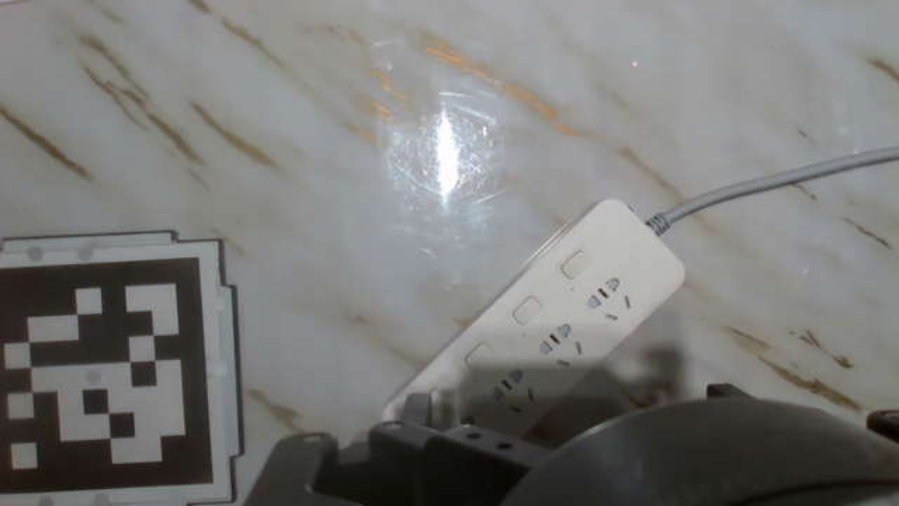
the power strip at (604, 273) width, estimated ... 7.3 centimetres.
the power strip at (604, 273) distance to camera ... 40.4 centimetres.
